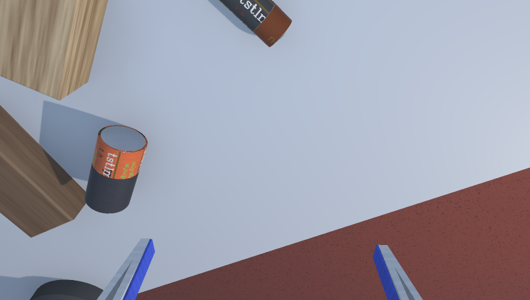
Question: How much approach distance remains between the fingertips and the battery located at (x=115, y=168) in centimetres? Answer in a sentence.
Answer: Along where the gripper points, the separation between its tips and the battery located at (x=115, y=168) is 10 centimetres.

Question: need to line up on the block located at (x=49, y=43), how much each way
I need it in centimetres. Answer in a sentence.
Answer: The alignment correction needed for the block located at (x=49, y=43) in the end effector's frame is 12 centimetres to the left and 5 centimetres up.

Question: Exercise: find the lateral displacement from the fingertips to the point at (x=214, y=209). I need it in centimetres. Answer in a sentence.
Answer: The left/right displacement of the point at (x=214, y=209) relative to the tool tip is 5 centimetres to the left.

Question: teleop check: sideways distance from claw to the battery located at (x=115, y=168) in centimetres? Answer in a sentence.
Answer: The horizontal offset in the image from the tool tip to the battery located at (x=115, y=168) is 11 centimetres to the left.

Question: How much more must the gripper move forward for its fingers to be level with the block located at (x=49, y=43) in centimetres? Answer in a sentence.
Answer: In the pointing direction, the distance still to close between the jaws and the block located at (x=49, y=43) is 10 centimetres.

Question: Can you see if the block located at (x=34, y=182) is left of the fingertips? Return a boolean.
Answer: true

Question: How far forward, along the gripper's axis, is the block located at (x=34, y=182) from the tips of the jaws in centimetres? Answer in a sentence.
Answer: Projected onto the approach axis, the distance from the fingertips to the block located at (x=34, y=182) comes to 11 centimetres.

